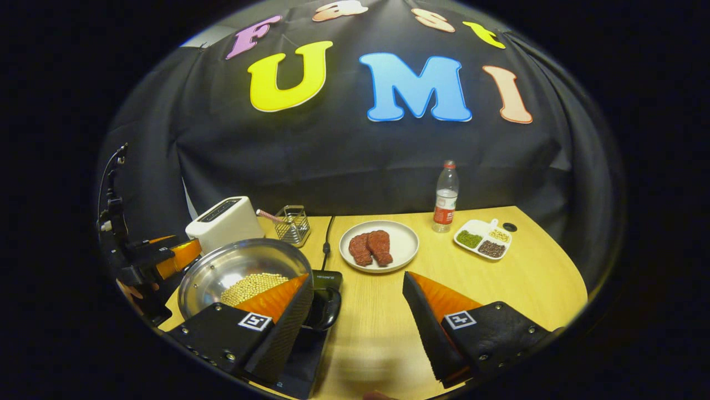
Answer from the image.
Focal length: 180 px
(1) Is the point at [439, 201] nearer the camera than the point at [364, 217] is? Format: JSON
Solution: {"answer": true}
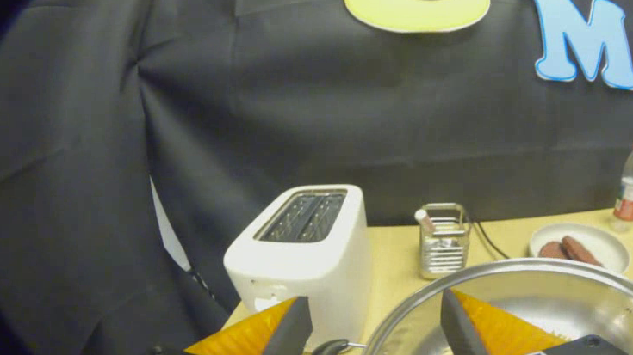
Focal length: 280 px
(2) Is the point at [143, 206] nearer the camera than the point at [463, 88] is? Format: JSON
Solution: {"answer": false}
